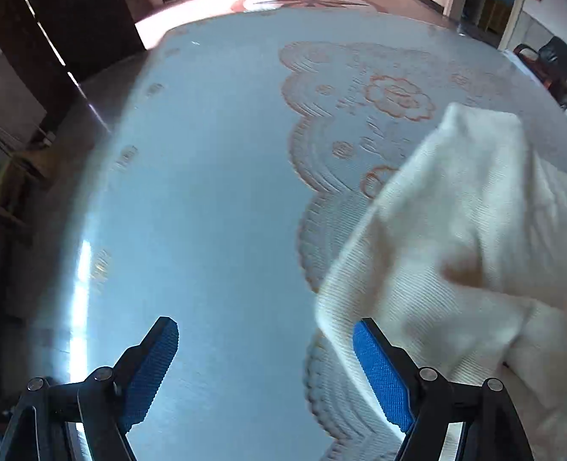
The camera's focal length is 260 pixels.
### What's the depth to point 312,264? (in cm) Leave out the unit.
19.6

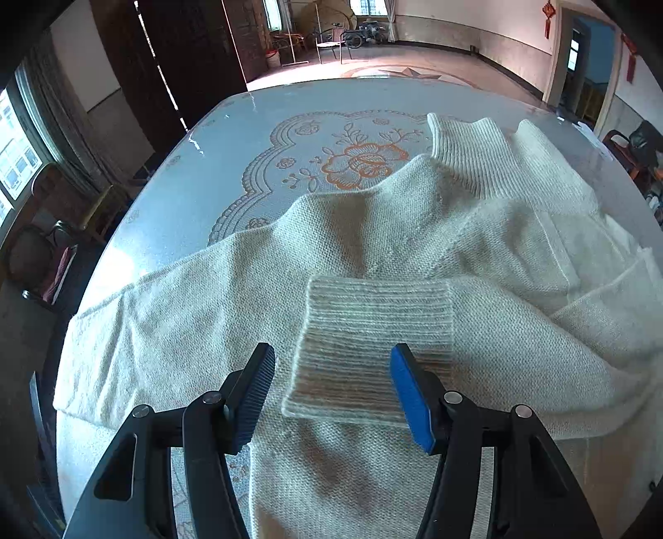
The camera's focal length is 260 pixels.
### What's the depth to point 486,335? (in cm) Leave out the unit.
11.8

